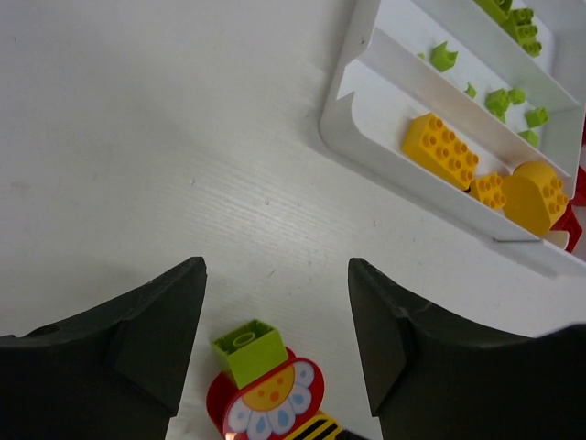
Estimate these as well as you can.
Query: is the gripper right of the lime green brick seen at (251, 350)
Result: yes
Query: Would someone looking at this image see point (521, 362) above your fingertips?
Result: no
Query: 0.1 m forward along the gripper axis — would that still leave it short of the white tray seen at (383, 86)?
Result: yes
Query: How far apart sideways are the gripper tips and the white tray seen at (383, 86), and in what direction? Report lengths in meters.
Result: right: 0.076 m
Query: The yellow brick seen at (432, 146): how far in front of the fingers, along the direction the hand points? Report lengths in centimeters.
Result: ~13.3 cm
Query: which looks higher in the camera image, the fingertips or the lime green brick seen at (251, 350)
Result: the fingertips
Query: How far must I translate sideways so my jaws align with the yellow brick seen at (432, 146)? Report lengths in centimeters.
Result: right: 11.0 cm
